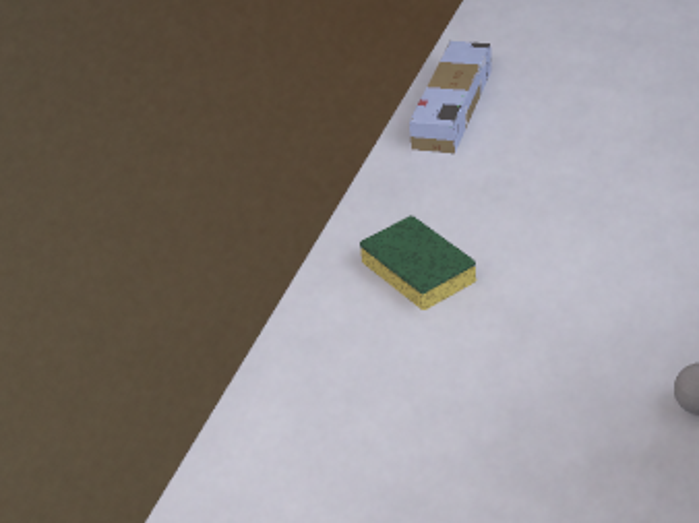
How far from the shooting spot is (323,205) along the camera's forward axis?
2811mm

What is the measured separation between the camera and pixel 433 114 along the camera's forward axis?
56.73 inches

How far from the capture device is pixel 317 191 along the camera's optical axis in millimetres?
2854

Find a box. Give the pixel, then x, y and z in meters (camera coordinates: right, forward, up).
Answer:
(451, 98), at (0.111, 1.463, 0.177)

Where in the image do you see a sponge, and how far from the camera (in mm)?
[418,261], 1264 mm

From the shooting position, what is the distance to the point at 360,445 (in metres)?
1.12

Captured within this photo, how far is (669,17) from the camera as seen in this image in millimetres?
1630
